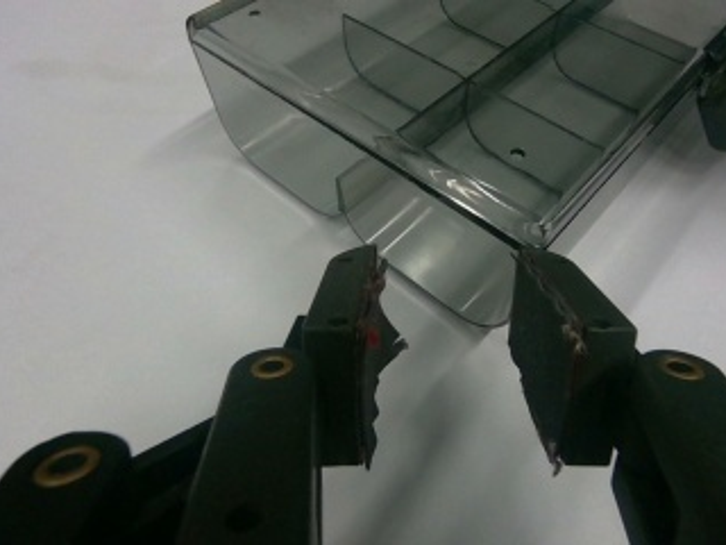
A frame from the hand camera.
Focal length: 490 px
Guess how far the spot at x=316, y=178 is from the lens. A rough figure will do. 16 centimeters from the camera.
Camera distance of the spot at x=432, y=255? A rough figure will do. Approximately 15 centimeters.
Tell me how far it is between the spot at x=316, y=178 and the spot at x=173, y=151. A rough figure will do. That's roughly 7 centimeters.
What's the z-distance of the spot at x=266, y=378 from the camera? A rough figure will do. I'd say 7 centimeters.
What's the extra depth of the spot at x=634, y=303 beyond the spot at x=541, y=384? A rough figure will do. By about 6 centimeters.
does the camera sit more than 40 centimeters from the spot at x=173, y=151 no
